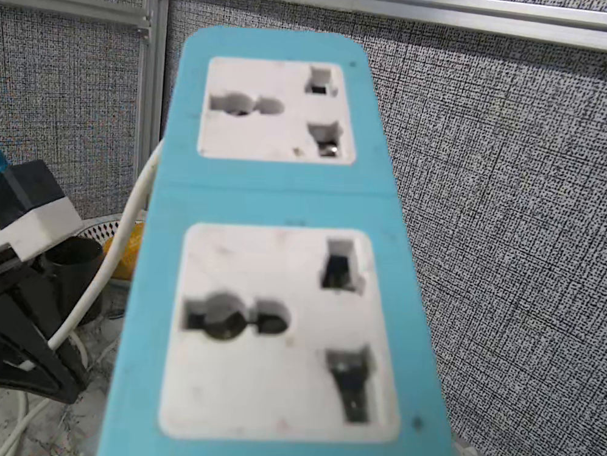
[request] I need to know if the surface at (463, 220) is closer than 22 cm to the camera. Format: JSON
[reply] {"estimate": false}
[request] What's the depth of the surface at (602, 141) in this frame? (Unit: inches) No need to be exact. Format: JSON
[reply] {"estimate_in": 17}
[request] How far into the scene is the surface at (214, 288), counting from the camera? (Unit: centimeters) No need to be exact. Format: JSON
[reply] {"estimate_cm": 6}
